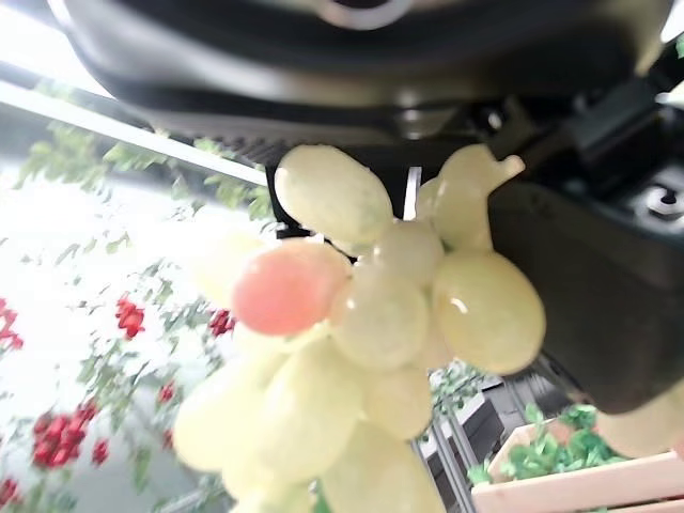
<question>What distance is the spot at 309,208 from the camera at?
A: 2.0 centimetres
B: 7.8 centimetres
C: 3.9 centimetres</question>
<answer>B</answer>
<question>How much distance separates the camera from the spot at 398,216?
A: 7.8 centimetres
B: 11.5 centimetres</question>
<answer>B</answer>
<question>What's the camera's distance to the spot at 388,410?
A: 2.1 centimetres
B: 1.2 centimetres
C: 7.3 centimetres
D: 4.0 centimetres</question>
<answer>C</answer>
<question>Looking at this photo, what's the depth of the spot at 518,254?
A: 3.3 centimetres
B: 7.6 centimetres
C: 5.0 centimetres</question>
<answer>B</answer>
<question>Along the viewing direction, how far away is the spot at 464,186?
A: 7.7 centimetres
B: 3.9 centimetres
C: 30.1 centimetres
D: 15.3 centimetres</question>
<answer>A</answer>
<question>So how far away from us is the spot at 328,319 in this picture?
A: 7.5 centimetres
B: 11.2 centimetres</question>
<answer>A</answer>
